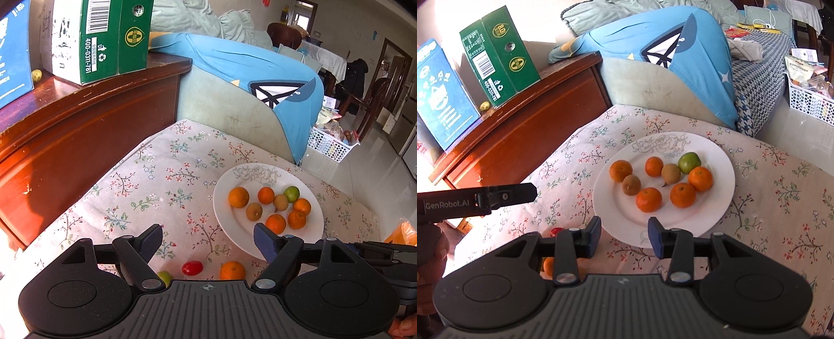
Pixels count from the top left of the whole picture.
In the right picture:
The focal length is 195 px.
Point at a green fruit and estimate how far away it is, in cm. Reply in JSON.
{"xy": [689, 161], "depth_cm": 24.7}
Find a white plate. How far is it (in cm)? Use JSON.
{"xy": [716, 208], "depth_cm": 20.6}
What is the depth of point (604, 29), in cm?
34.4
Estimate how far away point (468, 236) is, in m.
0.338
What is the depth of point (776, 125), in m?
0.733
